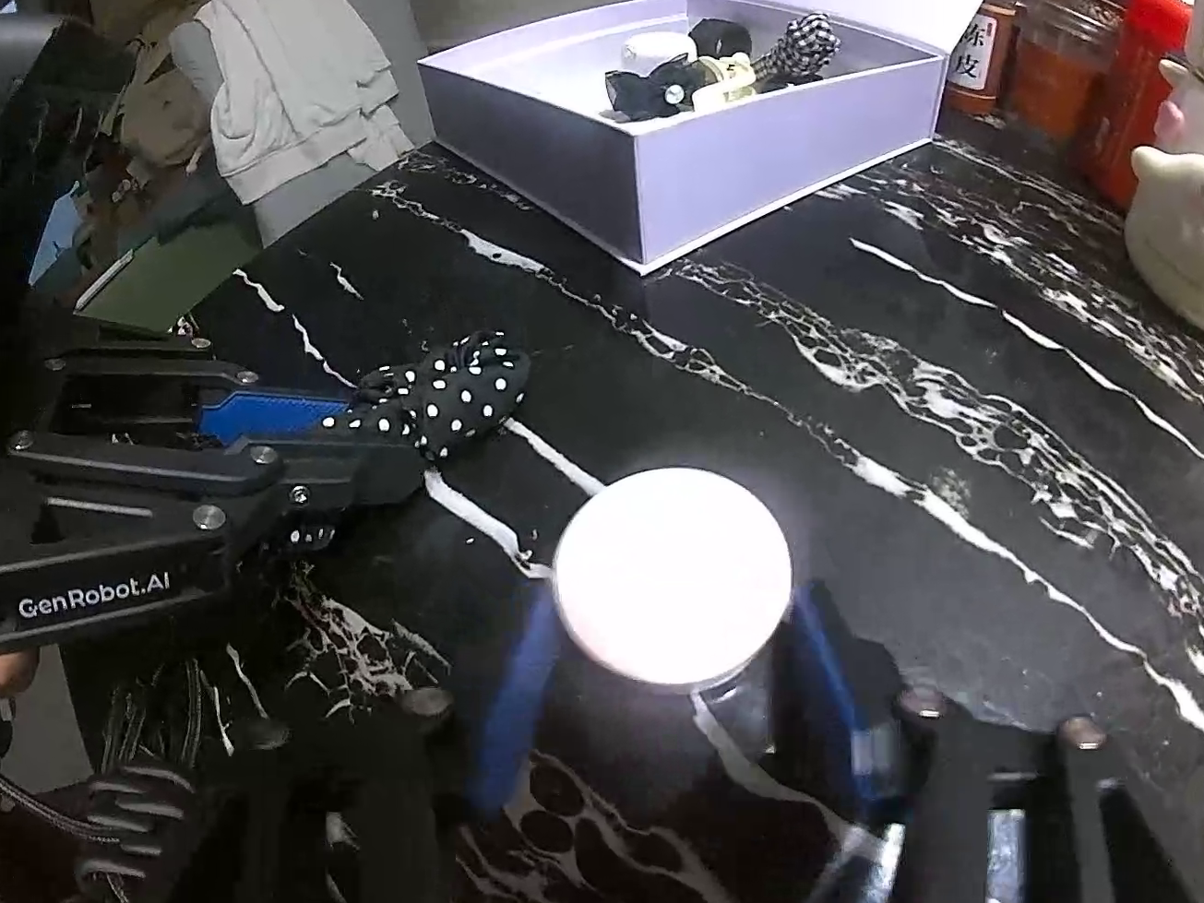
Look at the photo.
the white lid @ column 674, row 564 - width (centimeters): 5.0
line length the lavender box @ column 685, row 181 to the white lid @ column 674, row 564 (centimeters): 14.1
